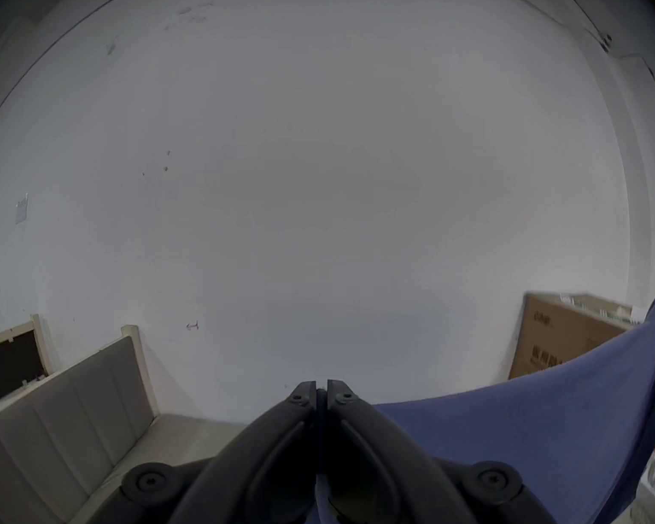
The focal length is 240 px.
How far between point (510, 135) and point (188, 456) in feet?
5.481

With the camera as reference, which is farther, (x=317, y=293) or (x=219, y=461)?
(x=317, y=293)

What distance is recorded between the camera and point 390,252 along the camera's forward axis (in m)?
0.745

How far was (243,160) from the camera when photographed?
0.704m

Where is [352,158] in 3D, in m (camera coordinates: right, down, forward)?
(0.078, -0.324, 0.718)

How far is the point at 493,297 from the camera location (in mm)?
772

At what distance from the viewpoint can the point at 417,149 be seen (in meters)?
0.722

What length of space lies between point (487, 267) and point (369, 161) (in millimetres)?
554

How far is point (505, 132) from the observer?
72.0 cm

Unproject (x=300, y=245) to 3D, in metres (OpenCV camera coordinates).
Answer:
(-0.081, -0.051, 0.732)

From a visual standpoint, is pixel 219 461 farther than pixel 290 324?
No

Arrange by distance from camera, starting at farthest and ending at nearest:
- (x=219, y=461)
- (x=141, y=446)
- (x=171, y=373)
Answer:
(x=171, y=373) → (x=141, y=446) → (x=219, y=461)

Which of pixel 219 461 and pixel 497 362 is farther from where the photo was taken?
pixel 497 362

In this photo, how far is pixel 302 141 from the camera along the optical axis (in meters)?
0.707

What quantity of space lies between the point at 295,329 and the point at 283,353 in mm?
98

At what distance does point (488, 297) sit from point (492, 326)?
12.0 cm

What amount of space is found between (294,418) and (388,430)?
34 mm

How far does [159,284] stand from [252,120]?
0.643m

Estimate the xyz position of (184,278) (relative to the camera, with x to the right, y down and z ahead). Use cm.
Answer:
(-48.0, 4.7, 72.1)

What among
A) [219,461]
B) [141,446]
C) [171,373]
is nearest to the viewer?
[219,461]

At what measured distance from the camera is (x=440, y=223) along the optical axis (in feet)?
2.441

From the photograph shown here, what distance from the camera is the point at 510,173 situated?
0.736 metres

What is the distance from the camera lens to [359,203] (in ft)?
2.396
